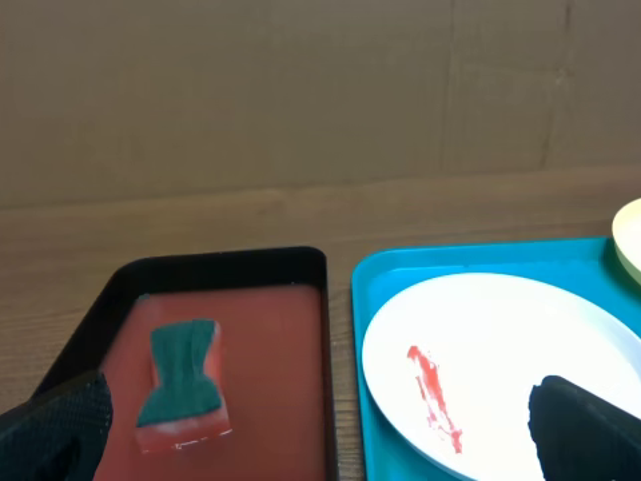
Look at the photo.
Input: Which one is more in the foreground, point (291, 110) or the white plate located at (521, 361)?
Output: The white plate located at (521, 361)
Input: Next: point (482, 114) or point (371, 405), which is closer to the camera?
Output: Point (371, 405)
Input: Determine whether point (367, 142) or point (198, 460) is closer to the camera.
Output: Point (198, 460)
